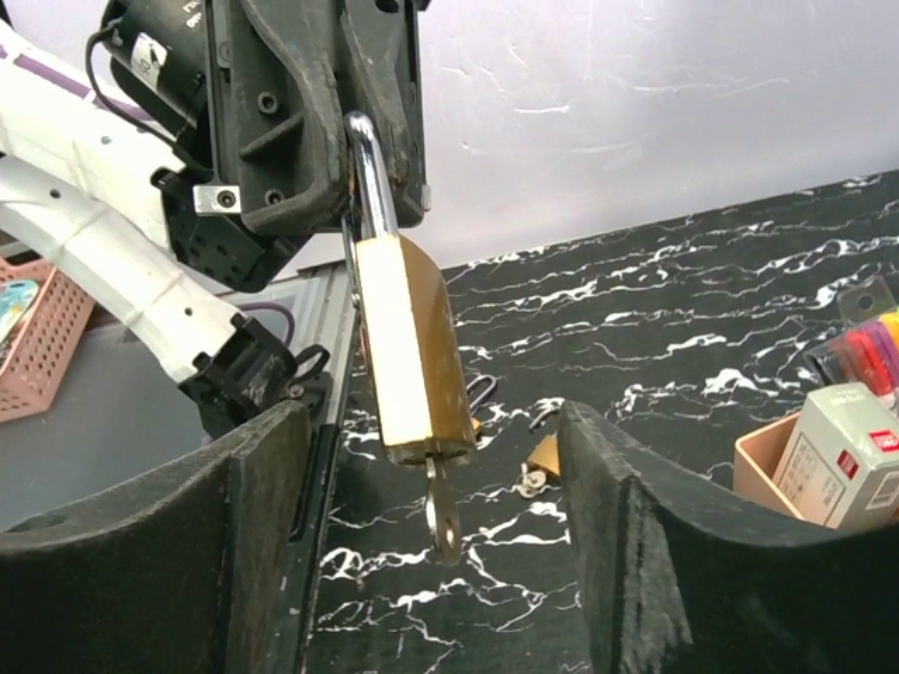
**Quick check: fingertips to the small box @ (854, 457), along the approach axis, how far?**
6.8 cm ahead.

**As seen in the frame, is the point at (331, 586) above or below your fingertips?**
The point at (331, 586) appears below the fingertips in the frame.

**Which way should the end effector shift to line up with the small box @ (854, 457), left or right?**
My answer: right.

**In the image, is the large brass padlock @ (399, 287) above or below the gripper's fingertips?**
The large brass padlock @ (399, 287) appears above the gripper's fingertips in the image.

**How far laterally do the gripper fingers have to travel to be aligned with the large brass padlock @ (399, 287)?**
From here, 0.3 cm to the left.

